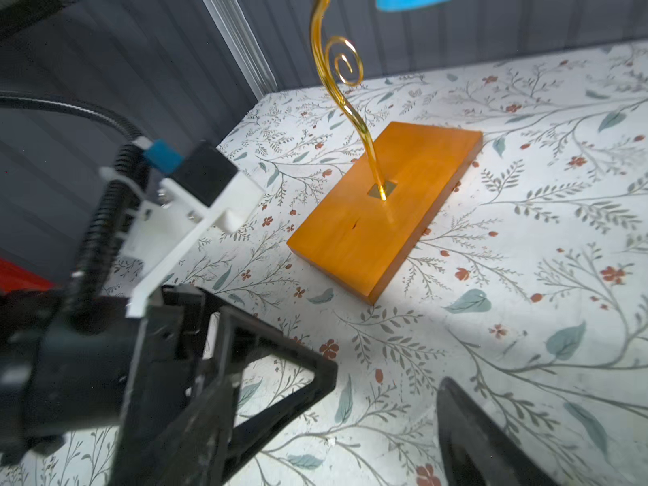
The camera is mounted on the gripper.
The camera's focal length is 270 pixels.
(1) How much distance separates the camera from the point at (x=236, y=75)? (Unit: cm) Digits only.
Solution: 64.6
(2) What's the z-distance of the point at (x=302, y=319) from the camera? (Unit: cm) Digits only.
Solution: 27.8
(3) Which is nearer to the camera, would you say: the point at (x=313, y=454) or the point at (x=140, y=371)?
Solution: point at (x=140, y=371)
(4) Farther one, the point at (x=557, y=176) or the point at (x=211, y=195)?
Solution: point at (x=557, y=176)
(5) I want to know how far the point at (x=166, y=160) is from the camera. (Unit: cm) Digits only.
Solution: 14.8
(6) How much distance lies between the point at (x=313, y=454) and the point at (x=140, y=371), point to point? (Unit: cm) Digits only.
Solution: 15.2
(7) Kindly provide the distance between the point at (x=236, y=75) and the point at (x=557, y=176). (Unit: cm) Digits only.
Solution: 66.1
